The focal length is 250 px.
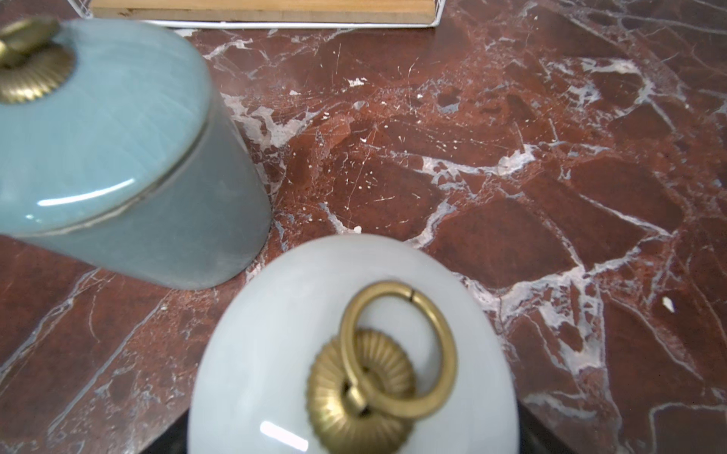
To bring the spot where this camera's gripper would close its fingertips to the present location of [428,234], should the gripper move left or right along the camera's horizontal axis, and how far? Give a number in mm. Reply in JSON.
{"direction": "right", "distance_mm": 46}

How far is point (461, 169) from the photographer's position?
0.587 feet

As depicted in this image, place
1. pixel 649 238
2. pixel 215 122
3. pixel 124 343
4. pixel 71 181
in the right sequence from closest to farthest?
1. pixel 71 181
2. pixel 215 122
3. pixel 124 343
4. pixel 649 238

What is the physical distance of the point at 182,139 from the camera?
0.245 feet

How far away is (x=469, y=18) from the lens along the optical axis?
0.243 metres

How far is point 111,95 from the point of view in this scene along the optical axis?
0.227 ft

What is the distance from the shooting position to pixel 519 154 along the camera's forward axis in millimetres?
186

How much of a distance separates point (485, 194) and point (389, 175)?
66mm

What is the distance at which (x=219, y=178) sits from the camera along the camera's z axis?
0.094 metres

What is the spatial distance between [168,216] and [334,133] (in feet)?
0.423

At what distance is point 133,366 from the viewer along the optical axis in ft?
0.419

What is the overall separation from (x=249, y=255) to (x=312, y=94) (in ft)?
0.421

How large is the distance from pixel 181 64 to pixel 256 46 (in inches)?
6.67

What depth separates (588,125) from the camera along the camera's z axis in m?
0.199

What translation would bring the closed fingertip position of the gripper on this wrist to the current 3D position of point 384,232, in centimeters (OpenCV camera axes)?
(1.8, -4.8, 6.4)

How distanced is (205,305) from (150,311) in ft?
0.094

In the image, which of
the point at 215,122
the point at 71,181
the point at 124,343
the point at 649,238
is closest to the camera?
the point at 71,181

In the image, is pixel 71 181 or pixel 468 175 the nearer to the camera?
pixel 71 181

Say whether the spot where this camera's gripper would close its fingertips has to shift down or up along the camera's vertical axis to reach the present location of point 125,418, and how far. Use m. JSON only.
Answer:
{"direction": "down", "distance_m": 0.032}

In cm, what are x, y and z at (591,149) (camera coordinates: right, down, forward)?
(17.6, -5.5, 19.0)

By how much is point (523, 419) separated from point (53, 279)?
22.6 centimetres

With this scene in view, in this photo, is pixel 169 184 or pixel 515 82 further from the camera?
pixel 515 82

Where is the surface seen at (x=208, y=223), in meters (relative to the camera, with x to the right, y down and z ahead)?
(-0.057, -0.002, 0.099)

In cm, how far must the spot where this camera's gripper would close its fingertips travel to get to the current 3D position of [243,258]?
8.2

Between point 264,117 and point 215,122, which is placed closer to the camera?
point 215,122

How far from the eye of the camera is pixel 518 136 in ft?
0.630

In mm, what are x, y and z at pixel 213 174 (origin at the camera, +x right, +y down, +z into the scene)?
(-50, -18, 90)
